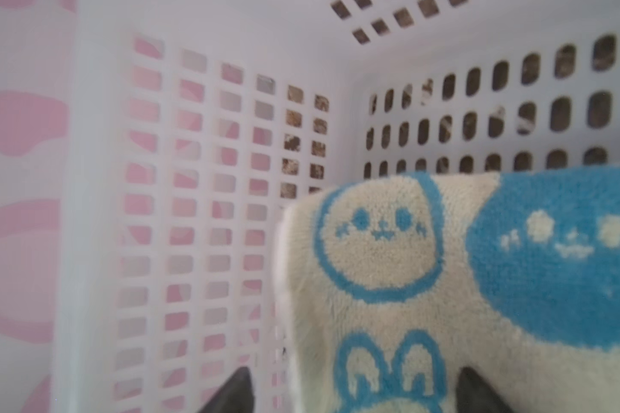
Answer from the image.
the white basket at pixel x=219, y=141 forward offset from the fingertips along the gripper's axis (centimetres) = 6.0
gap fingertips the cream towel at pixel x=552, y=341 (centimetres) = 6.0
the white basket at pixel x=219, y=141 left-right relation to gripper = left
